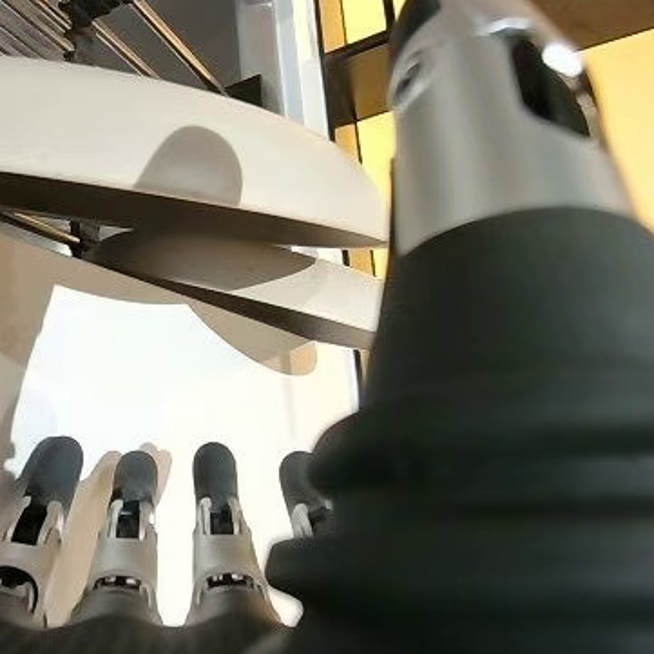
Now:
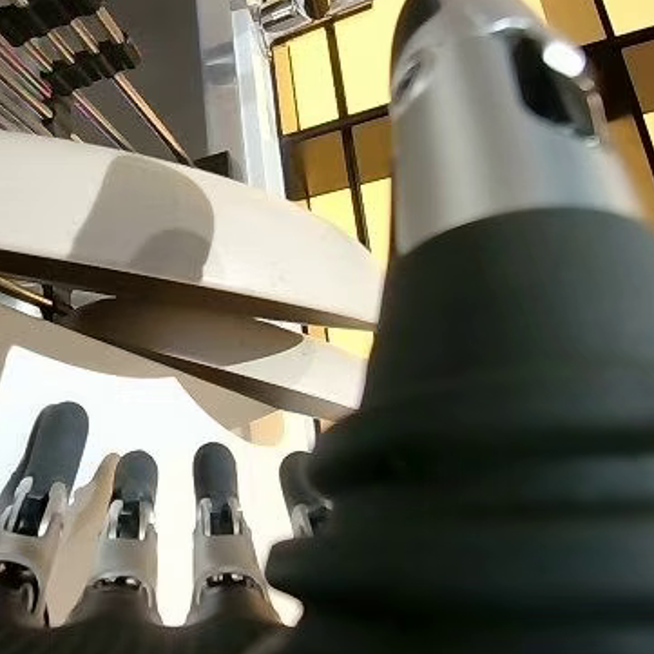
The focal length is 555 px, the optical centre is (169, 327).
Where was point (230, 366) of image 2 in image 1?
[245, 291]
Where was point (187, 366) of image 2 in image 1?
[205, 294]
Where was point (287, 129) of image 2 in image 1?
[330, 45]
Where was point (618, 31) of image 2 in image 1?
out of view
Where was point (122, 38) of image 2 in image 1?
out of view
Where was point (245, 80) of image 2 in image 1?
out of view
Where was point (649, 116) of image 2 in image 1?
out of view
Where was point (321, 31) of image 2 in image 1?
out of view
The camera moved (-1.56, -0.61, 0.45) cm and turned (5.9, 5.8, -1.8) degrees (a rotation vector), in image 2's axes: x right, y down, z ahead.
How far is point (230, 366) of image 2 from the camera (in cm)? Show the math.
Match in image 1: (245, 291)
Lens distortion: small
Corrected for the turn = (245, 291) rotated by (-5.9, -5.8, 1.8) degrees = (188, 350)
Parallax in x = 188 - 230 = -42 px
Pixels from centre = 188 - 169 = 19 px
Depth = (focal length * move right - pixels from centre * move ahead) / parallax = (555 * (-1.56) - 19 * 0.45) / (-42) = (-865.8 - 8.55) / (-42) = -874.35 / (-42) = 20.8 cm
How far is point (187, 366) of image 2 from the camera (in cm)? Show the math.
Match in image 1: (205, 294)
Lens distortion: small
Corrected for the turn = (205, 294) rotated by (-5.9, -5.8, 1.8) degrees = (149, 352)
Parallax in x = 149 - 187 = -38 px
Pixels from centre = 149 - 169 = -20 px
Depth = (focal length * move right - pixels from centre * move ahead) / parallax = (555 * (-1.56) - (-20) * 0.45) / (-38) = (-865.8 - (-9)) / (-38) = -856.8 / (-38) = 22.5 cm
